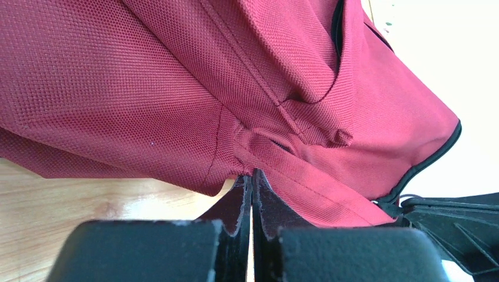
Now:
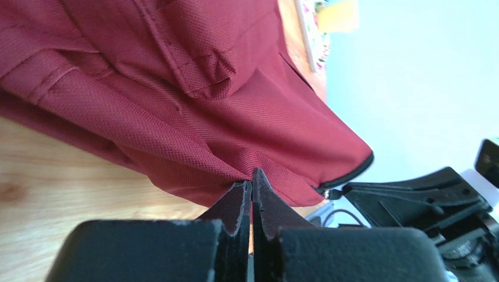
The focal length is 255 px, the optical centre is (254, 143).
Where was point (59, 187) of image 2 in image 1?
[145, 200]
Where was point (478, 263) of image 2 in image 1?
out of view
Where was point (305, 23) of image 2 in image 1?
out of view
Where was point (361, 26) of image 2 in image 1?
out of view
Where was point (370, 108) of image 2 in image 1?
[446, 76]
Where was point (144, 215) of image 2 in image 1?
hidden
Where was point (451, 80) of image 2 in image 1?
out of view
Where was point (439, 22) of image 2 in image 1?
out of view
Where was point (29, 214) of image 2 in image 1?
hidden
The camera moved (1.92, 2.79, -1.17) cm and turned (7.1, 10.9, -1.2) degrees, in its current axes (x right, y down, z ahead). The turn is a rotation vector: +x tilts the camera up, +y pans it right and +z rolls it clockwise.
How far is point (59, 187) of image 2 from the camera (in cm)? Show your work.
In image 1: (145, 200)
Lens distortion: small
Without the rotation = (145, 200) rotated by (-7.1, -10.9, 1.2) degrees = (74, 240)
Disparity in y = 240 - 187 = 53 px
Pixels from centre = 240 - 143 = 97 px
Depth = (focal length * move down - pixels from centre * move ahead) / disparity = (255 * 2.79 - 97 * (-1.17)) / 53 = (711.45 - (-113.49)) / 53 = 824.94 / 53 = 15.6 cm
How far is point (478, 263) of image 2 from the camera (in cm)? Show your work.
In image 1: out of view, so can't triangulate
Depth by eye ≈ 26.6 cm
